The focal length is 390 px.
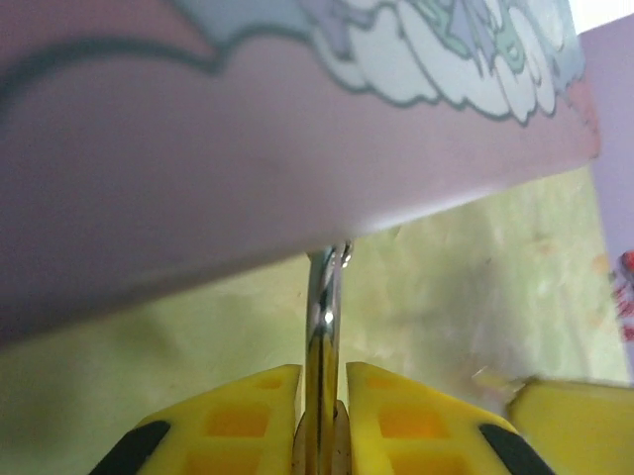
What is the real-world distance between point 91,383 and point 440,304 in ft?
0.47

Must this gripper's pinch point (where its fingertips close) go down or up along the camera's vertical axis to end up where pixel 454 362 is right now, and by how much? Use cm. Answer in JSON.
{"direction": "down", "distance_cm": 2.8}

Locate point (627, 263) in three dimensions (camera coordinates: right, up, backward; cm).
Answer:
(40.5, -3.5, -50.3)

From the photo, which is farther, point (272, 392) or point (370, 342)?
point (370, 342)

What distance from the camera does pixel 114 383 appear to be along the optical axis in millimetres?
82

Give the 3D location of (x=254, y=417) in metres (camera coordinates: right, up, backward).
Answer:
(-0.011, -0.032, -0.070)

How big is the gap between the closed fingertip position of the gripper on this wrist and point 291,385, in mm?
19

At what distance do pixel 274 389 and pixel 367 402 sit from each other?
0.02 m

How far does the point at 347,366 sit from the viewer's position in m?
0.09

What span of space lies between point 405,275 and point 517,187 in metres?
0.17

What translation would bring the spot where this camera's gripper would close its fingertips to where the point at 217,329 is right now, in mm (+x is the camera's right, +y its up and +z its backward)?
(-27, 6, -5)

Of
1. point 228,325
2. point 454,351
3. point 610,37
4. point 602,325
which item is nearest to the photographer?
point 228,325

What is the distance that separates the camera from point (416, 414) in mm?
71

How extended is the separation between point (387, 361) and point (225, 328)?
7.1cm

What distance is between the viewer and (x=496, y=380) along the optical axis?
205mm

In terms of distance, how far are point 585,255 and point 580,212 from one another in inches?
1.85

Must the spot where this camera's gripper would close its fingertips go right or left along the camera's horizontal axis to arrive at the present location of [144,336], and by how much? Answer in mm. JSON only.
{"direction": "left", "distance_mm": 40}

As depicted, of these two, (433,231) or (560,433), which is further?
(433,231)

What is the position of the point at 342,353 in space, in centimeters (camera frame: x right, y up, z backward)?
(0.8, -3.9, -12.9)

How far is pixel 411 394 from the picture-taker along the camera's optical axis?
74 millimetres

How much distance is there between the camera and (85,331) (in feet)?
0.26

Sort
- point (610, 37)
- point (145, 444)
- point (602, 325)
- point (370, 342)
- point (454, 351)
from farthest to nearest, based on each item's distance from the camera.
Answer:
point (610, 37) → point (602, 325) → point (454, 351) → point (370, 342) → point (145, 444)

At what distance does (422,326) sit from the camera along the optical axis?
165 mm

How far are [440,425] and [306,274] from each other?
6.5cm

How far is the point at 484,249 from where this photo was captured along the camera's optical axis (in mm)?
221

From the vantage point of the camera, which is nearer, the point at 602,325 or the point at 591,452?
the point at 591,452

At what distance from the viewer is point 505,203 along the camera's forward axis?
25.7 cm
